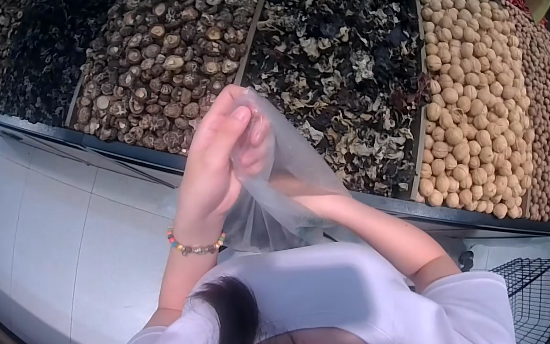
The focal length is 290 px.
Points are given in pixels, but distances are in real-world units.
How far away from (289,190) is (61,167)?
154.1cm

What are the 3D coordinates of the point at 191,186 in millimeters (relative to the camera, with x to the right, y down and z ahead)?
(-71, 13, 242)

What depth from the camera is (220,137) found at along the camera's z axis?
0.234 metres

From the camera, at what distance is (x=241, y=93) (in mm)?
240

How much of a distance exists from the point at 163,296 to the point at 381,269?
10.57 inches

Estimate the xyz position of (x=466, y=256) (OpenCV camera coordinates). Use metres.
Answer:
(0.995, 0.455, 1.227)

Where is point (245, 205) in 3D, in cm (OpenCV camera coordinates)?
(-3.6, 4.1, 35.5)

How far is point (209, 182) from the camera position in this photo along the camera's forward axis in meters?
0.238

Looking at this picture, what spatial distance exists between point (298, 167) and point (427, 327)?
0.689ft

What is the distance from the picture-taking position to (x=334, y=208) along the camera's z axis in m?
0.376

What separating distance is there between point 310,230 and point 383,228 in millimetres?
103

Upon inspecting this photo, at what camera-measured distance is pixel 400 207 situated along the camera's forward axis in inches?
22.90

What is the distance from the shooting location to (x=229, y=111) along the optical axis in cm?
24.2

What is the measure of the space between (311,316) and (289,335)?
25 mm

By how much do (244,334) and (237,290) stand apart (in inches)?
1.86

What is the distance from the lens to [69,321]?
1.175 meters

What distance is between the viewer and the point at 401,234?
1.219 ft

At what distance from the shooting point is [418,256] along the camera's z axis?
357 mm
